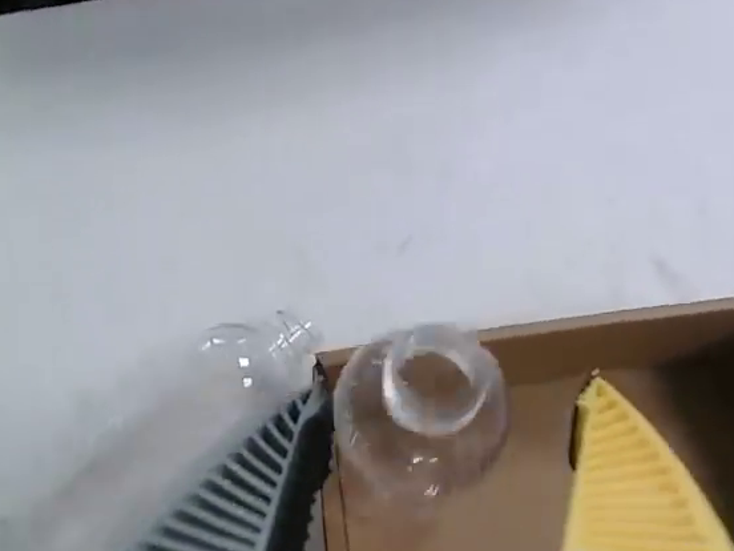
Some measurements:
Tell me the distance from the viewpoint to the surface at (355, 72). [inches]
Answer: 11.5
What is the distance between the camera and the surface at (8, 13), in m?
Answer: 0.305
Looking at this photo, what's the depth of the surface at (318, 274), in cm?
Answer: 24.0
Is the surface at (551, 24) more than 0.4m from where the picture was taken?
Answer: no
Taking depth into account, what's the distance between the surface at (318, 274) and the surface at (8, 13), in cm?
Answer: 21.7
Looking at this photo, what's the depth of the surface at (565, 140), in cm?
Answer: 28.1
